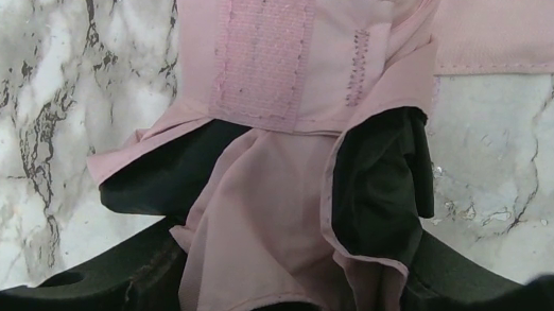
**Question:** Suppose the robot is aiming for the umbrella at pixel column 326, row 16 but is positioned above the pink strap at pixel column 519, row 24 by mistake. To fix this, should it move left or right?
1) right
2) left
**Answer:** 2

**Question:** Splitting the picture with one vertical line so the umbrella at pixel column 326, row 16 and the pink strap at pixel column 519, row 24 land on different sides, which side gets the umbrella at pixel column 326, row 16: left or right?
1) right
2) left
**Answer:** 2

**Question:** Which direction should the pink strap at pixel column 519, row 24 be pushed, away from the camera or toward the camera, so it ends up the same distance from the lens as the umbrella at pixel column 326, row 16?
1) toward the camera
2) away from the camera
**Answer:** 1

